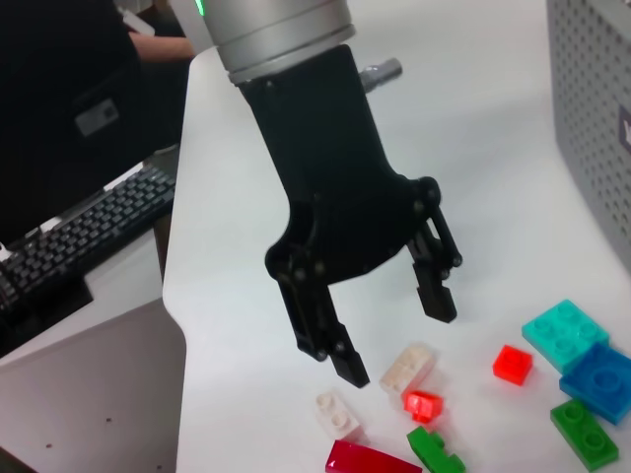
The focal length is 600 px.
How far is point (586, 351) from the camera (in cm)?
30.6
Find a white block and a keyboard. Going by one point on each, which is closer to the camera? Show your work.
White block: at (407, 368), depth ≈ 34.0 cm
Keyboard: at (70, 247), depth ≈ 86.2 cm
Depths: 34.0 < 86.2
Closer to the camera: white block
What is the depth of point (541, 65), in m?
0.502
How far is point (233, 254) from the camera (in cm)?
46.0
